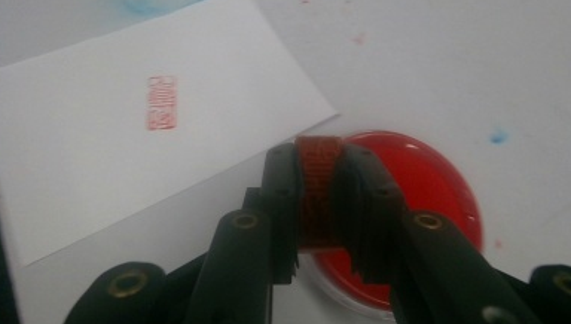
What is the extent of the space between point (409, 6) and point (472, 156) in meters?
0.111

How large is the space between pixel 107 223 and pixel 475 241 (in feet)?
0.495

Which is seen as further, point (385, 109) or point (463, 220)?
point (385, 109)

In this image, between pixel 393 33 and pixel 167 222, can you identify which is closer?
pixel 167 222

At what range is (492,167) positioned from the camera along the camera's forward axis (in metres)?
0.164

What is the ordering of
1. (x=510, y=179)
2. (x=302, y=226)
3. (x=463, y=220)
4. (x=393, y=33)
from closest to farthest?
1. (x=302, y=226)
2. (x=463, y=220)
3. (x=510, y=179)
4. (x=393, y=33)

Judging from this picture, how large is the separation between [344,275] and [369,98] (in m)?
0.097

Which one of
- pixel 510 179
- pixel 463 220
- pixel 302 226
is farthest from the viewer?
pixel 510 179

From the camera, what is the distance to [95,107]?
6.16 inches

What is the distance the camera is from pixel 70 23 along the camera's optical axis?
0.583ft

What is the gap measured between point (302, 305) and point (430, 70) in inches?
5.86

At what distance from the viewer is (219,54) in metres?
0.178

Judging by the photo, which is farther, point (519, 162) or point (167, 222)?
point (519, 162)

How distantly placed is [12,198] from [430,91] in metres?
0.208

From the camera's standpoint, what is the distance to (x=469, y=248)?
2.47 inches

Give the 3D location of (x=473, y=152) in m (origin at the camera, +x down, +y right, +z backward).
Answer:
(-0.005, 0.099, -0.167)

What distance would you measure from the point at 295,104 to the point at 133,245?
0.325ft

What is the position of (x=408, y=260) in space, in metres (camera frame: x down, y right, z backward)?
(0.020, 0.025, -0.066)

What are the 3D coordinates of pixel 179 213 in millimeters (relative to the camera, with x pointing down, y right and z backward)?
(22, -45, -139)

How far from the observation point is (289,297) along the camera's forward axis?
0.421 feet

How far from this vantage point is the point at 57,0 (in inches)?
7.24

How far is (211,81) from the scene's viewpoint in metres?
0.169

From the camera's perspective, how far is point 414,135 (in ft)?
0.549
